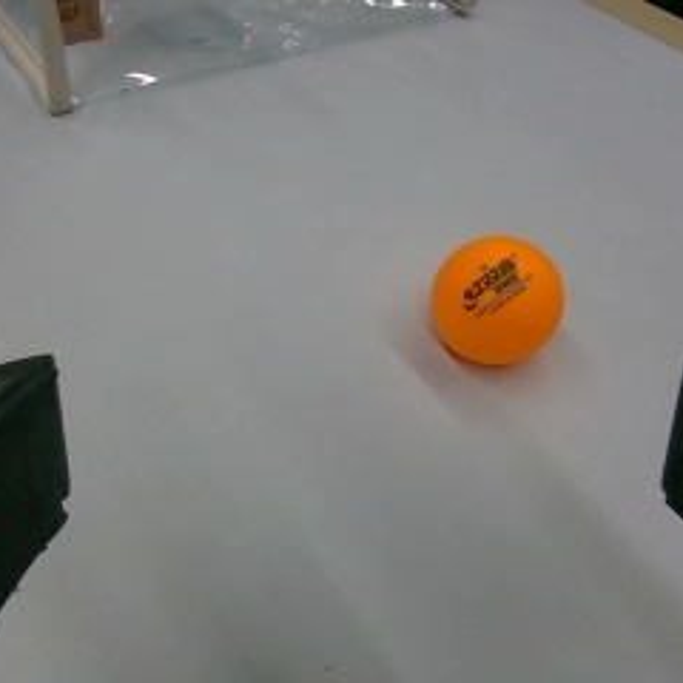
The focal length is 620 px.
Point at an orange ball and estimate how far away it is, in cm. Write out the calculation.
Position in the image: (499, 286)
Opposite edges: (431, 300), (564, 300)
Apparent size = 564 - 431 = 133 px
True size ≈ 3.8 cm
Distance from the camera = focal length × true size / apparent size = 620 × 3.8 / 133 = 17.7 cm
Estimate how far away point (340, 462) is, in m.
0.174
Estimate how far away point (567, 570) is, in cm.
16.0
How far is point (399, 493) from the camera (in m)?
0.170
